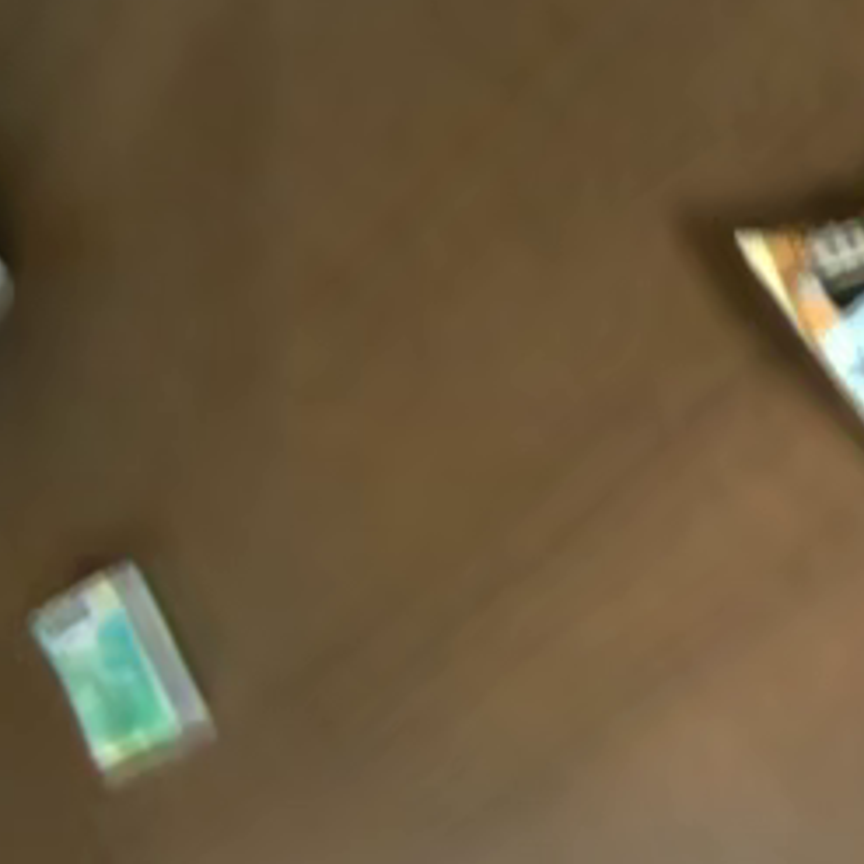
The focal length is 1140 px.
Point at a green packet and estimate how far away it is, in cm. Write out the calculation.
Position in the image: (103, 631)
Opposite edges: (79, 586), (162, 760)
Apparent span = sqrt((162 - 79)^2 + (760 - 586)^2) = 193 px
Actual span: about 8.9 cm
Distance from the camera = focal length * actual span / apparent span = 1140 * 8.9 / 193 = 52.6 cm
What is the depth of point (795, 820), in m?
0.42
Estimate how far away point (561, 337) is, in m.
0.43
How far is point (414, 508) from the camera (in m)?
0.46
